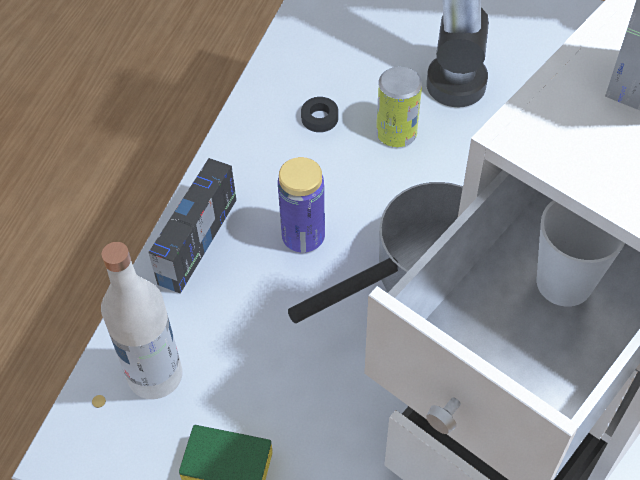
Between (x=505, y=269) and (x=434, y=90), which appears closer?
(x=505, y=269)

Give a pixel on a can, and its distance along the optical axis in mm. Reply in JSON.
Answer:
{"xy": [398, 106], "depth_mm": 1517}

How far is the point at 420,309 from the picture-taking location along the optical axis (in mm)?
978

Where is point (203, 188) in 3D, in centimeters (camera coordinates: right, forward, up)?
(-16.8, 145.2, 7.4)

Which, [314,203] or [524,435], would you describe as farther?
[314,203]

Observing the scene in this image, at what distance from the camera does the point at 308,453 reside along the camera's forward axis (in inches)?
51.71

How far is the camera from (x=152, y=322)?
1213 mm

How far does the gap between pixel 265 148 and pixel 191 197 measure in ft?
0.680

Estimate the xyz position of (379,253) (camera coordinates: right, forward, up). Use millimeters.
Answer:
(85, 1439, -19)

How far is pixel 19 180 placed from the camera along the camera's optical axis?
2.466 metres

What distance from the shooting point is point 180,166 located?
2484 millimetres

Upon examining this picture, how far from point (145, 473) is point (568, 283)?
2.054 feet

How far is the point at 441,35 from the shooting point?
156.3cm

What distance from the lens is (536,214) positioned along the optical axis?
3.560 ft

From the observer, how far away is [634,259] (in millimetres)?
1051

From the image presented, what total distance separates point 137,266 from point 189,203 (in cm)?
13.1

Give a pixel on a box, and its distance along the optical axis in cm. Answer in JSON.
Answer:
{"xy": [193, 225], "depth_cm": 141.5}

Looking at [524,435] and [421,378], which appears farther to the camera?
[421,378]

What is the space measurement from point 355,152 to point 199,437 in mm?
542
